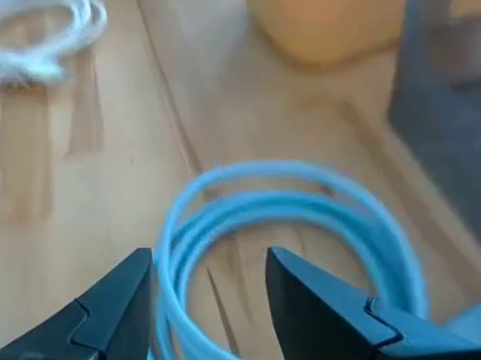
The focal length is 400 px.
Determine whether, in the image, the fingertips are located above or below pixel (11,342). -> above
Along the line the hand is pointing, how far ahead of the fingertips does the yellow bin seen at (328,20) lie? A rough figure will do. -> 198 mm
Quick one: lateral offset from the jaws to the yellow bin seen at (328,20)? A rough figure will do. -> right by 88 mm
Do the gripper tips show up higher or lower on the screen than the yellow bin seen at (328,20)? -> lower
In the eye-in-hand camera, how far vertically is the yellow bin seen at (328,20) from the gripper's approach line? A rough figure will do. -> up by 77 mm
